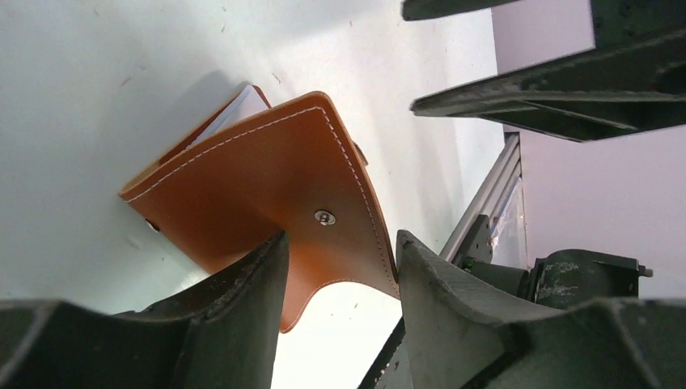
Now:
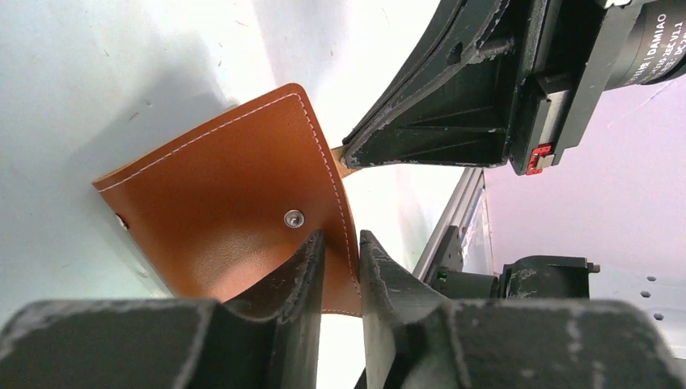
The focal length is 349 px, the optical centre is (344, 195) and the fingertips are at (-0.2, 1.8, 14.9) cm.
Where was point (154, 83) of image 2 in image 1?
[150, 48]
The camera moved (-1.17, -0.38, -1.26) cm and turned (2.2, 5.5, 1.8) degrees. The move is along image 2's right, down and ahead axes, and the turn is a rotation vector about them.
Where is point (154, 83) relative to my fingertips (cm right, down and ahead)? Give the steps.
In image 1: (150, 48)
Lens distortion: small
Without the rotation = (150, 48) rotated by (-2.2, -5.5, -1.8) degrees = (102, 62)
Parallax in x = 102 − 154 = -52 px
Pixels from centre = 102 − 344 = -242 px
Depth = (focal length × move right − pixels from centre × move ahead) / parallax = (349 × (-1.17) − (-242) × (-1.26)) / (-52) = (-408.33 − 304.92) / (-52) = -713.25 / (-52) = 13.7 cm
Right of the camera = (x − centre x) × depth / focal length = (154 − 344) × 13.7 / 349 = -7.5 cm
Down from the camera = (y − centre y) × depth / focal length = (83 − 195) × 13.7 / 349 = -4.4 cm
From the fingertips = (right, down, depth) − fingertips = (-7.5, -4.4, 13.7) − (-0.2, 1.8, 14.9) = (-7.3, -6.2, -1.2) cm
Would the fingertips close on that exact spot? no
